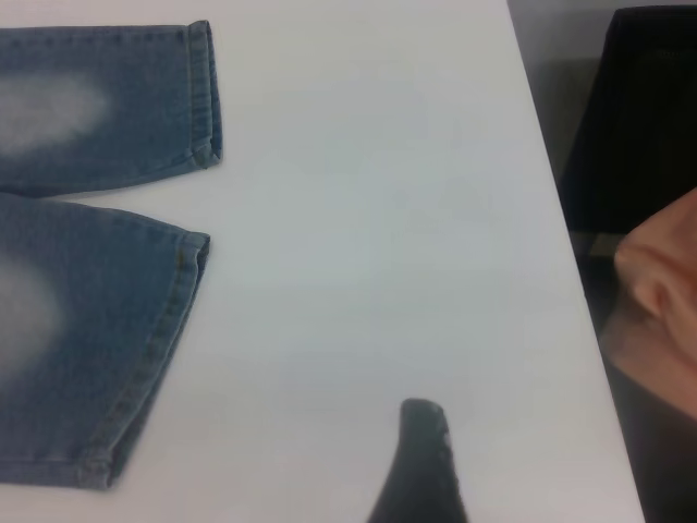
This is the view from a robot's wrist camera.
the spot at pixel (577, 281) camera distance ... 48.5 cm.
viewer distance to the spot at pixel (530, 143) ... 56.1 cm.
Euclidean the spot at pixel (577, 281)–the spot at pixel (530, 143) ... 13.9 cm.
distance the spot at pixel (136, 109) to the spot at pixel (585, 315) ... 40.5 cm.
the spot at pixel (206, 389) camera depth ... 43.8 cm.
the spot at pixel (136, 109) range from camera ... 58.0 cm.
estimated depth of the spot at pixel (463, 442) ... 41.8 cm.
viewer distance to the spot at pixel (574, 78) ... 95.7 cm.
